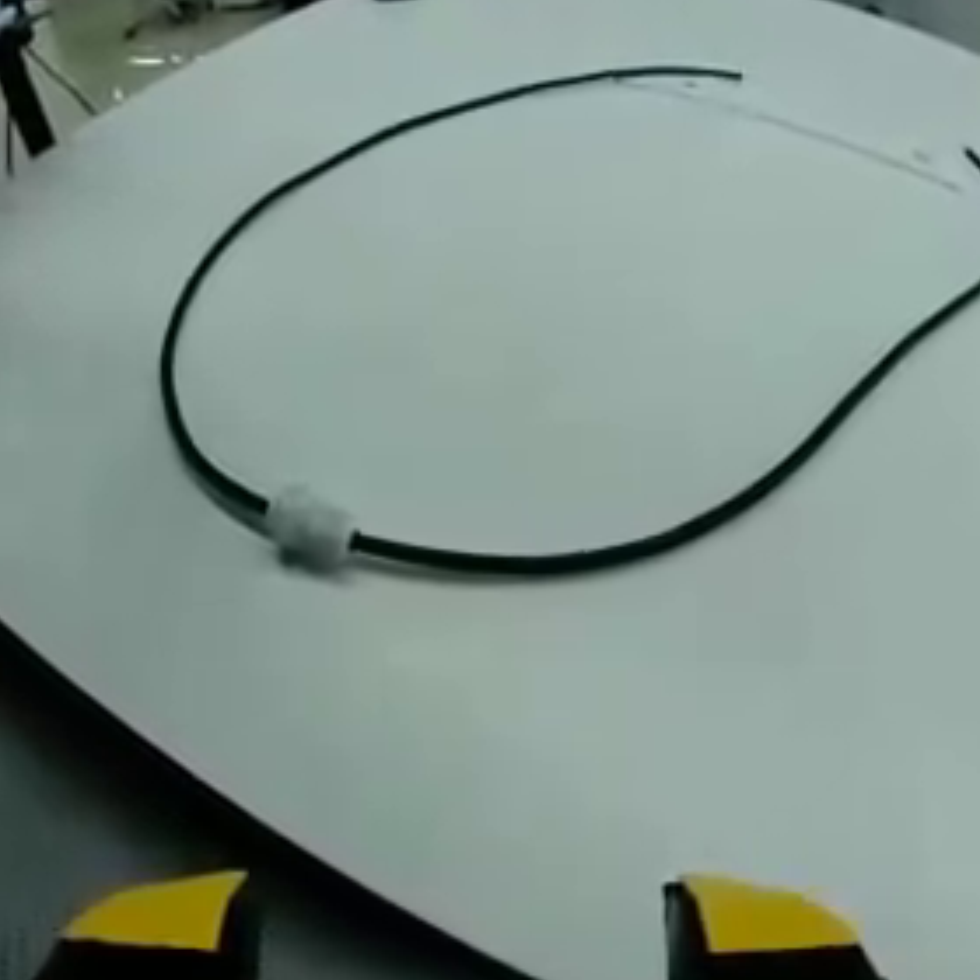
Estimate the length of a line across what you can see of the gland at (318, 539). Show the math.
Actual size ≈ 3.4 cm
Endpoints: (266, 510), (349, 556)
Apparent size = √((349 − 266)² + (556 − 510)²) = 95 px
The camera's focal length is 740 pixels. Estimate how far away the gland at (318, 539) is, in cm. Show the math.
Depth = focal length × actual size / apparent size = 740 × 3.4 / 95 = 26.5 cm
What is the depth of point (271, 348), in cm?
33.0
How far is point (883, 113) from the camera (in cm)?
48.6
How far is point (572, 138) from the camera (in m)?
0.435
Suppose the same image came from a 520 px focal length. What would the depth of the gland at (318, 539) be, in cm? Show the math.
Depth = focal length × actual size / apparent size = 520 × 3.4 / 95 = 18.6 cm
